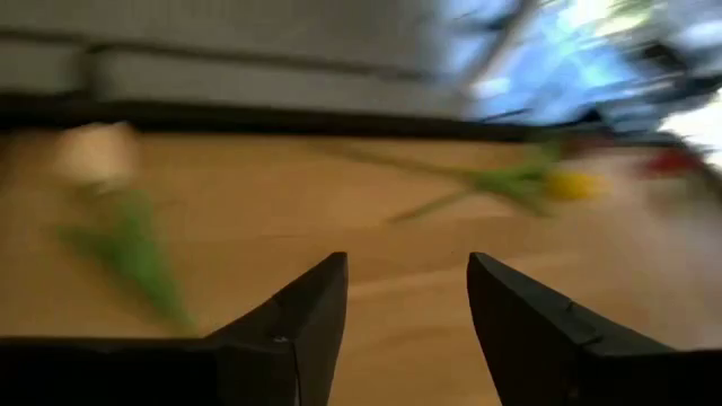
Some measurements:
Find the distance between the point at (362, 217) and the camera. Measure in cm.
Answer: Around 29.2 centimetres
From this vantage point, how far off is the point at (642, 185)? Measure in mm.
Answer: Around 454 millimetres
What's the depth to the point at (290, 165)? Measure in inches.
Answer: Around 11.6 inches
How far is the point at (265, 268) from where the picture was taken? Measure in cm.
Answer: Around 24.7 centimetres
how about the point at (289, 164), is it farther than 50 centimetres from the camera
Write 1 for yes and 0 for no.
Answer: 0
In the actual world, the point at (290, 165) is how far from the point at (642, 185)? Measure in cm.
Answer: Around 43.9 centimetres
